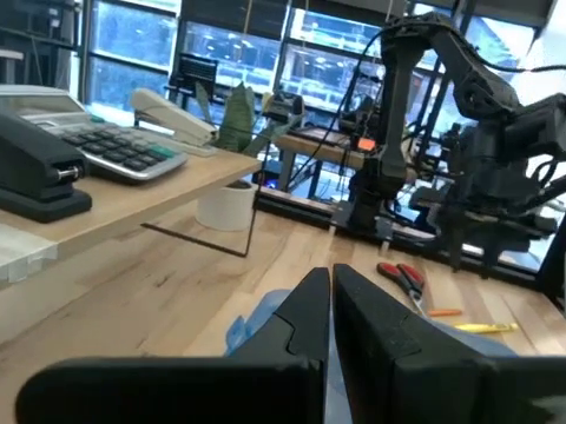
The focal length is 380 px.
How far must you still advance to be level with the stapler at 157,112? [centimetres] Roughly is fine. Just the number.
38
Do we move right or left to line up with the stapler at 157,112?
left
